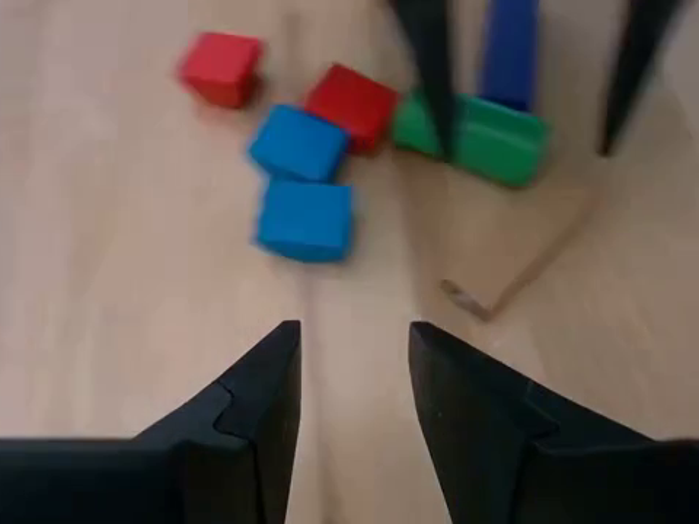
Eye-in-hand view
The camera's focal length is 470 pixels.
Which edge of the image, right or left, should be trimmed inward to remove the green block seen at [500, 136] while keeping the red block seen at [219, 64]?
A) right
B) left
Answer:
A
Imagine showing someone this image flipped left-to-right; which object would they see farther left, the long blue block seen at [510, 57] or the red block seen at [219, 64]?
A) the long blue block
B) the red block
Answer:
A
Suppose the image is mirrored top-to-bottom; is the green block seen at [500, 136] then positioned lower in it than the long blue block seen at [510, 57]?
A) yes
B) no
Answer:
B
